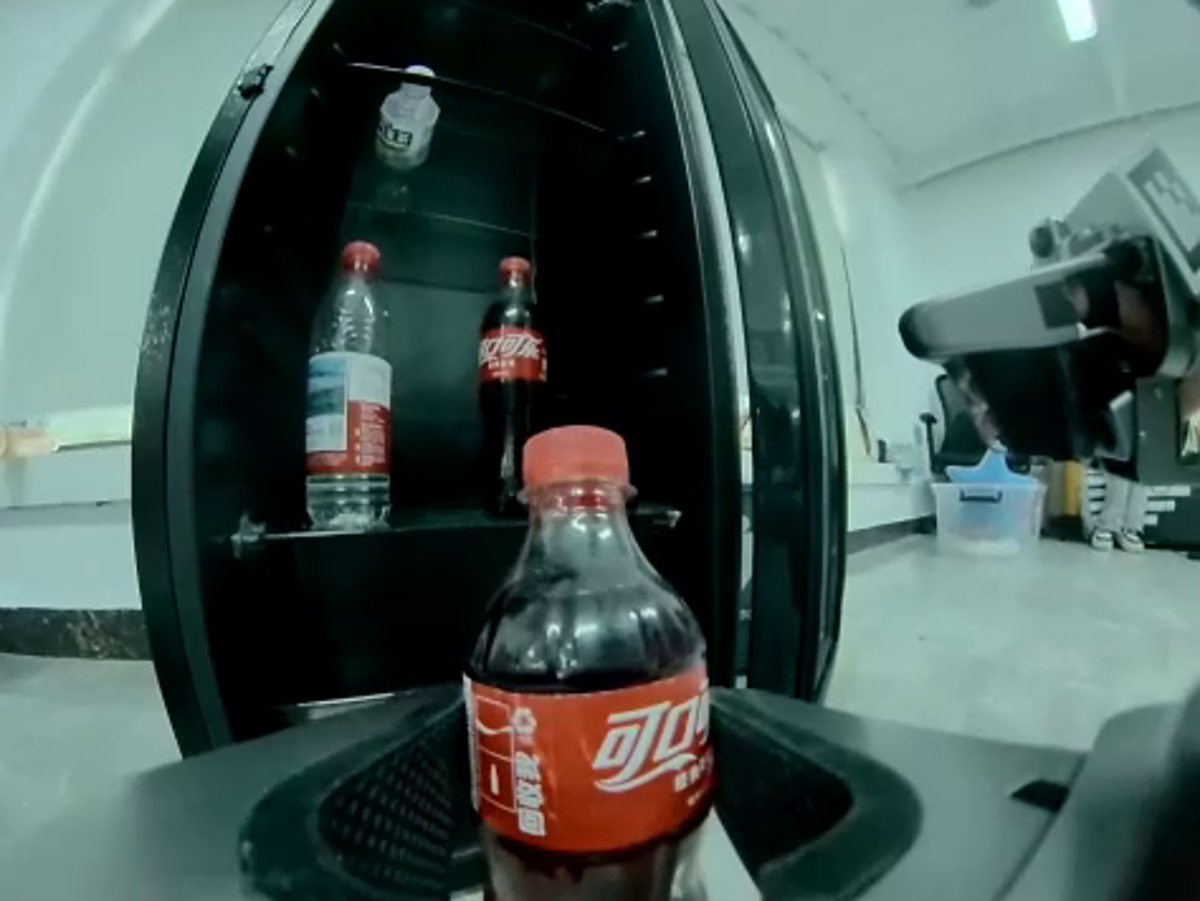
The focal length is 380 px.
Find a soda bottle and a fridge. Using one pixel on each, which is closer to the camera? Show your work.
Soda bottle: pixel (512, 335), depth ≈ 30.7 cm
Fridge: pixel (613, 148), depth ≈ 34.3 cm
Depths: 30.7 < 34.3
Closer to the camera: soda bottle
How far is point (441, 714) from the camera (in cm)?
7.8
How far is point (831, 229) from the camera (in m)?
1.787
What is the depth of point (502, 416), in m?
0.315
